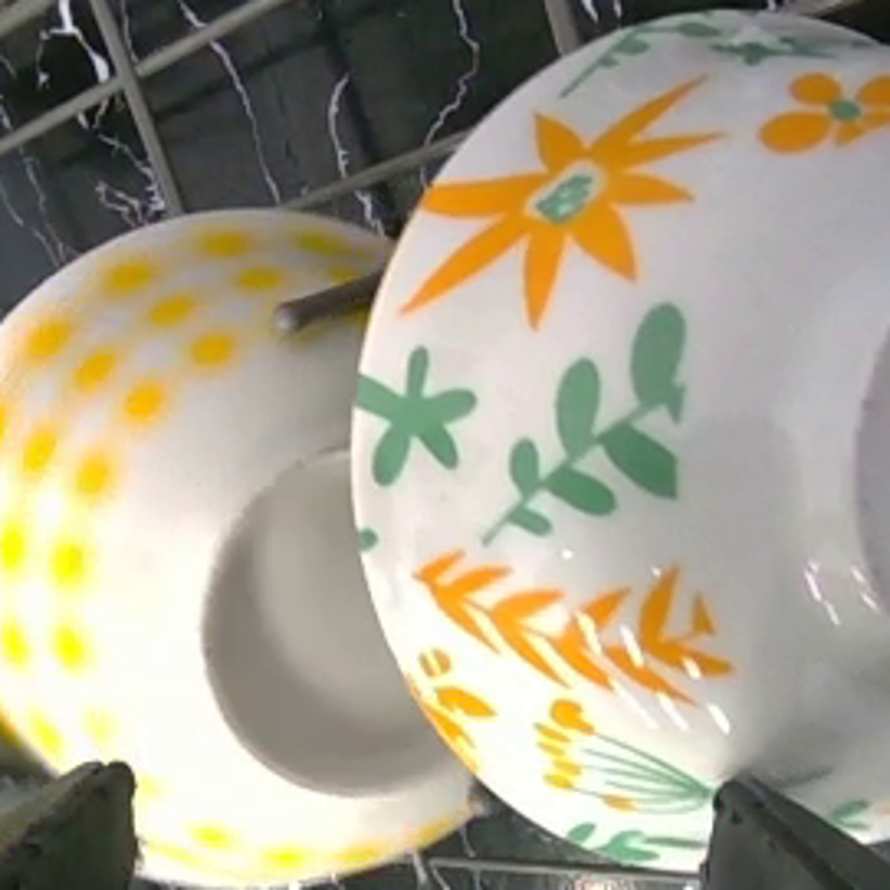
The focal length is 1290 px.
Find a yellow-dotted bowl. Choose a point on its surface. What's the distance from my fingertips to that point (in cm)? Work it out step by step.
Where the fingertips would meet: pixel (408, 799), depth ≈ 14.9 cm
Yellow-dotted bowl: pixel (136, 543), depth ≈ 18.4 cm
Ahead = object depth - fingertip depth = 18.4 - 14.9 = 3.5 cm
Right of the fingertips ≈ -3.9 cm
Down from the fingertips ≈ -3.2 cm
Distance = sqrt(ahead^2 + right^2 + down^2) = sqrt(3.5^2 + (-3.9)^2 + (-3.2)^2) = 6.1 cm
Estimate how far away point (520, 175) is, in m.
0.149
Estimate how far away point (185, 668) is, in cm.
18.3
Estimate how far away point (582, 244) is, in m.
0.141
